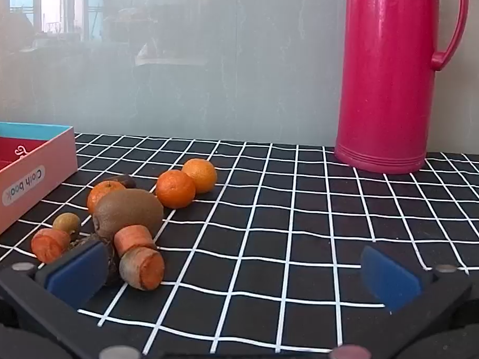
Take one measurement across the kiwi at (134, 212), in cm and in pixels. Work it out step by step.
Real size ≈ 6.0 cm
Opposite edges: (92, 218), (163, 209)
Size in the image = √((163 - 92)² + (218 - 209)²) = 72 px
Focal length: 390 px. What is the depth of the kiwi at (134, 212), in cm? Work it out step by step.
Distance = focal length × real size / size in the image = 390 × 6.0 / 72 = 32.5 cm
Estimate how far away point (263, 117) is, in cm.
62.3
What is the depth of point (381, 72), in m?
0.468
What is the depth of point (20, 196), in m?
0.350
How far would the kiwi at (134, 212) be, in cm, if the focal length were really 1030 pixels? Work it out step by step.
Distance = focal length × real size / size in the image = 1030 × 6.0 / 72 = 85.8 cm
